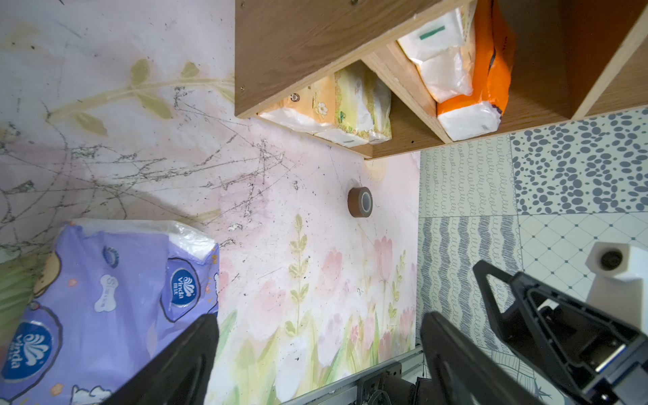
range to the orange pack from gripper tips = 375 millimetres.
tool tip to the tape roll = 350 millimetres.
